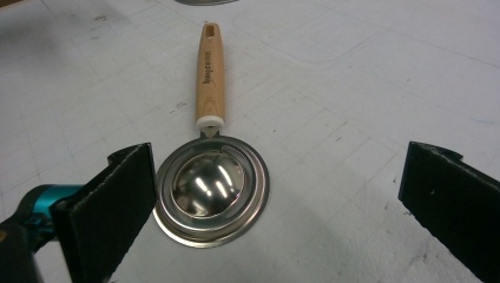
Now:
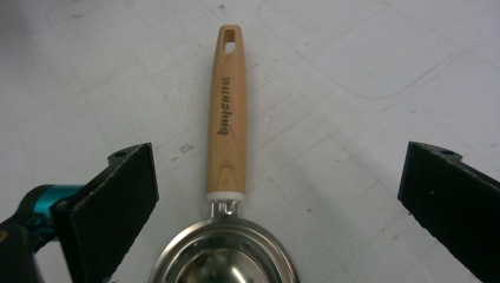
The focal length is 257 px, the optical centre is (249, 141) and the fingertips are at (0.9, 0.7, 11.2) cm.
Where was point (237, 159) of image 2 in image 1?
[217, 97]
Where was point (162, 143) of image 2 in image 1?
[162, 103]
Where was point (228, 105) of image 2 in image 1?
[209, 66]
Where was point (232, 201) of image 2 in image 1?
[215, 127]
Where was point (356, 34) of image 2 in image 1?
[307, 27]
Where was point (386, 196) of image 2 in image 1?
[331, 116]
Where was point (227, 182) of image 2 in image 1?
[210, 110]
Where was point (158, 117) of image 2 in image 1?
[159, 89]
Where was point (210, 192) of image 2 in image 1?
[198, 119]
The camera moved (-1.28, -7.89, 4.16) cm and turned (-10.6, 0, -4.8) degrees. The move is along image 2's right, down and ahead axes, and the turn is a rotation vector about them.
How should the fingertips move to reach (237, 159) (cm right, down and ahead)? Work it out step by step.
Same point in image 1: (217, 97)
Lens distortion: small
Corrected for the turn = (217, 97) rotated by (10.6, 0, 4.8) degrees = (221, 43)
Shift in y = 43 - 159 = -116 px
Pixels from centre = 43 - 141 = -98 px
Depth = (focal length * move down - pixels from centre * move ahead) / shift = (257 * (-7.89) - (-98) * 4.16) / (-116) = (-2027.73 - (-407.68)) / (-116) = -1620.05 / (-116) = 14.0 cm
Right of the camera = (x - centre x) * depth / focal length = (237 - 249) * 14.0 / 257 = -0.7 cm
Down from the camera = (y - centre y) * depth / focal length = (159 - 141) * 14.0 / 257 = 1.0 cm
From the fingertips = (right, down, depth) - fingertips = (-0.7, 1.0, 14.0) - (0.9, 0.7, 11.2) = (-1.6, 0.3, 2.8) cm
Is that point where the fingertips would close? no
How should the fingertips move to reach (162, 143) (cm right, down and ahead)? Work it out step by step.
Same point in image 1: (162, 103)
Lens distortion: small
Corrected for the turn = (162, 103) rotated by (10.6, 0, 4.8) degrees = (163, 45)
Shift in y = 45 - 143 = -98 px
Pixels from centre = 45 - 141 = -96 px
Depth = (focal length * move down - pixels from centre * move ahead) / shift = (257 * (-7.89) - (-96) * 4.16) / (-98) = (-2027.73 - (-399.36)) / (-98) = -1628.37 / (-98) = 16.6 cm
Right of the camera = (x - centre x) * depth / focal length = (162 - 249) * 16.6 / 257 = -5.6 cm
Down from the camera = (y - centre y) * depth / focal length = (143 - 141) * 16.6 / 257 = 0.1 cm
From the fingertips = (right, down, depth) - fingertips = (-5.6, 0.1, 16.6) - (0.9, 0.7, 11.2) = (-6.5, -0.6, 5.4) cm
Is that point where the fingertips would close? no
